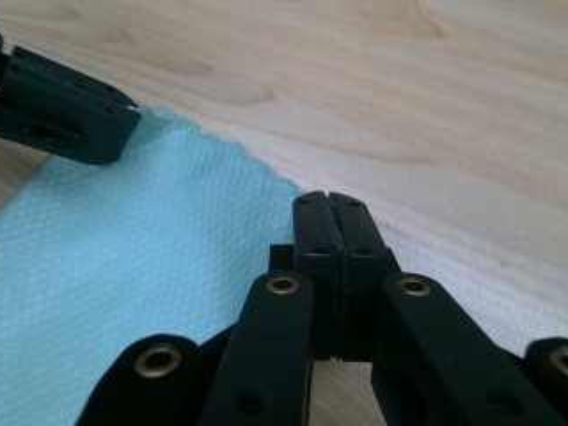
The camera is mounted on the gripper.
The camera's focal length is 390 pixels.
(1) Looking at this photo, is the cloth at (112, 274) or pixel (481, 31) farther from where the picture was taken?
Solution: Pixel (481, 31).
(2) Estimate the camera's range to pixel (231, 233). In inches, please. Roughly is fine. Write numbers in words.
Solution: Five inches.
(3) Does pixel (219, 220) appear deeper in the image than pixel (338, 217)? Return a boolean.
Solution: True
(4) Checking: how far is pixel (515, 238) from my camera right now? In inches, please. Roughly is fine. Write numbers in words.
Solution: Five inches.
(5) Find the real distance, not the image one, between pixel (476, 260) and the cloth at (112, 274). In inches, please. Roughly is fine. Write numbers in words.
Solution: Four inches.
